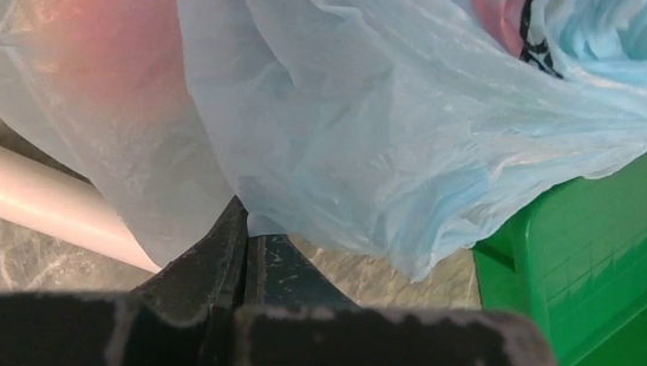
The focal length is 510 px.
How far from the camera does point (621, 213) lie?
451 mm

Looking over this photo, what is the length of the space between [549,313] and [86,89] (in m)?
0.396

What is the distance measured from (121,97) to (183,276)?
0.143 metres

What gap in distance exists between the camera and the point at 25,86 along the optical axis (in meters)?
0.192

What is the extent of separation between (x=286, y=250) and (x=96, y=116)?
0.463 feet

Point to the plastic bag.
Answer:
(391, 97)

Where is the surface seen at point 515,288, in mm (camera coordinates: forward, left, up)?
(332, -118, -65)

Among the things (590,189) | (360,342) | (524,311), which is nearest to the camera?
(360,342)

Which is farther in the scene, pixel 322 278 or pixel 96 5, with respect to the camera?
pixel 96 5

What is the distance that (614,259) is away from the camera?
0.467m

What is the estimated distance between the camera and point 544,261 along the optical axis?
0.413 m

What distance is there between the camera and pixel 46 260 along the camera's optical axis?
0.726ft

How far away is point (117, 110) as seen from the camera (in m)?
0.206

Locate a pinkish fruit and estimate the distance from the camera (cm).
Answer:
(115,13), 19.8 cm

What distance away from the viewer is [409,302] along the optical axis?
350 mm

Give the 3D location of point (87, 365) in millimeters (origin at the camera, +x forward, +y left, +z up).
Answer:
(31, 15, -11)

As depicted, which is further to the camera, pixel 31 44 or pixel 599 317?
pixel 599 317

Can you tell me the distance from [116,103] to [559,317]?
0.397 meters

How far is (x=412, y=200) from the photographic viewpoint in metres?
0.122
